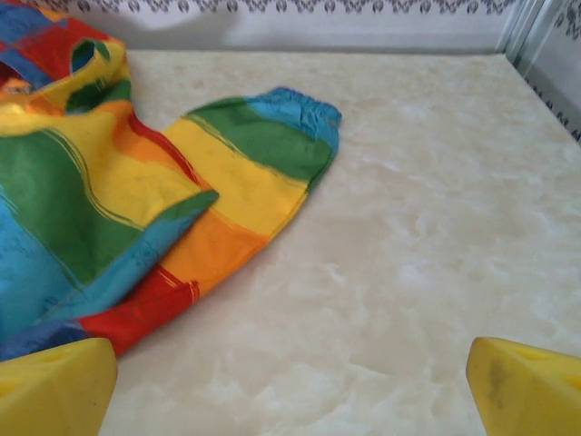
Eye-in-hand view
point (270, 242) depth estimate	25.0cm.
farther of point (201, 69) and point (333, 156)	Point (201, 69).
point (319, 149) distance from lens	29.8cm.
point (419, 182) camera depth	29.6cm.
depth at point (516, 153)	32.4cm.
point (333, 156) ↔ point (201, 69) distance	21.4cm.
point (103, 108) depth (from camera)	29.6cm.
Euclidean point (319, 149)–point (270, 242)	9.6cm.
